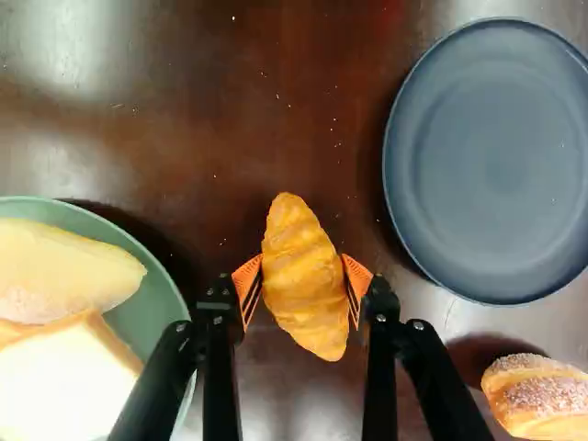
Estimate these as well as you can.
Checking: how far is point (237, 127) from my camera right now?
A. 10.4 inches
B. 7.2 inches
B
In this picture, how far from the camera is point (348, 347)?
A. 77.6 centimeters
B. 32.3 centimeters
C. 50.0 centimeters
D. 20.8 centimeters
D
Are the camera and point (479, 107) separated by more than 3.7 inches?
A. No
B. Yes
B
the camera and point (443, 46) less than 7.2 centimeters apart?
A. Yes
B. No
B
